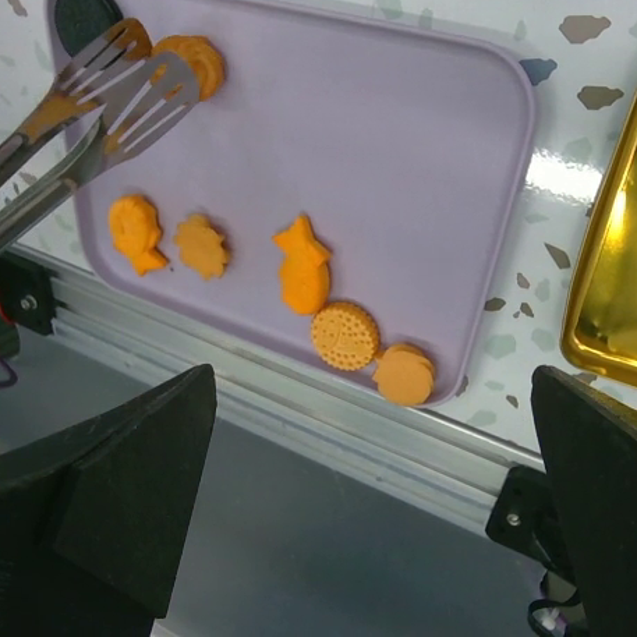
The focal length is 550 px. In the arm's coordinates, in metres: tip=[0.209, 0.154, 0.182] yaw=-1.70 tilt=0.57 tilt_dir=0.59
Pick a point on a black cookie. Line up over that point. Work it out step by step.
Black cookie: at (77, 24)
Where the gripper would land: (500, 212)
Gap right in the picture ≈ -0.261 m
Gap up in the picture ≈ 0.091 m
Picture right, in the arm's axes = (cos(yaw), sin(yaw)) = (cos(-1.70), sin(-1.70)) = (-0.129, -0.992)
Picture up, in the arm's axes = (-sin(yaw), cos(yaw)) = (0.992, -0.129)
Move = gap right · picture right + gap up · picture up = -0.261 · (-0.129, -0.992) + 0.091 · (0.992, -0.129) = (0.124, 0.247) m
Target = tip + move = (0.209, 0.154) + (0.124, 0.247) = (0.333, 0.401) m
Distance to move = √(0.124² + 0.247²) = 0.276 m
Lined up before the move (within 0.02 m)? 0.276 ≥ 0.02, so no
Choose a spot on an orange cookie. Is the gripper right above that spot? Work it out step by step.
Orange cookie: at (193, 59)
Where the gripper would land: (500, 212)
Gap right in the picture ≈ -0.174 m
Gap up in the picture ≈ 0.072 m
Picture right, in the arm's axes = (cos(yaw), sin(yaw)) = (cos(-1.70), sin(-1.70)) = (-0.129, -0.992)
Picture up, in the arm's axes = (-sin(yaw), cos(yaw)) = (0.992, -0.129)
Move = gap right · picture right + gap up · picture up = -0.174 · (-0.129, -0.992) + 0.072 · (0.992, -0.129) = (0.094, 0.163) m
Target = tip + move = (0.209, 0.154) + (0.094, 0.163) = (0.303, 0.317) m
Distance to move = √(0.094² + 0.163²) = 0.188 m
Lined up (within 0.02 m)? 0.188 ≥ 0.02, so no
